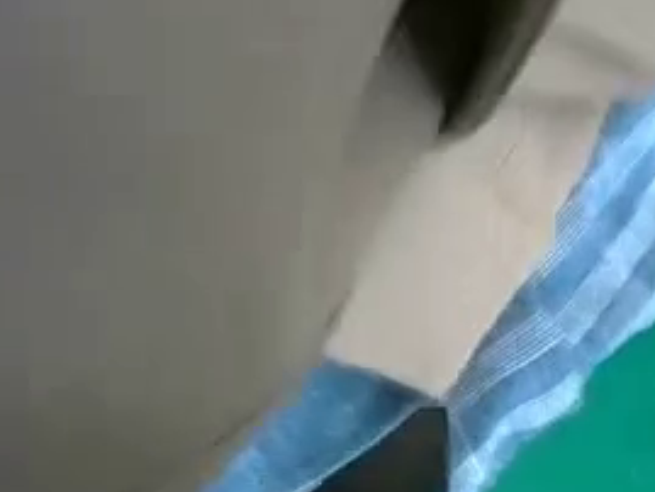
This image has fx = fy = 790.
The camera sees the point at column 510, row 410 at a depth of 16.4 centimeters.
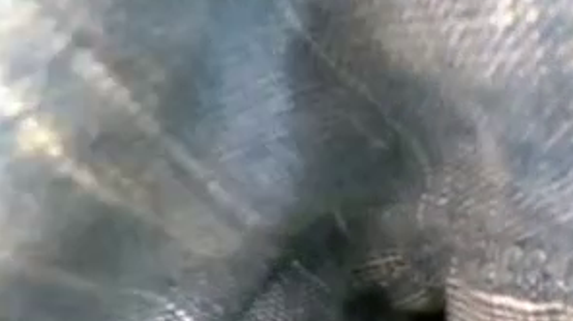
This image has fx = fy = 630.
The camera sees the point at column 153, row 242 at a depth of 6.9 centimeters.
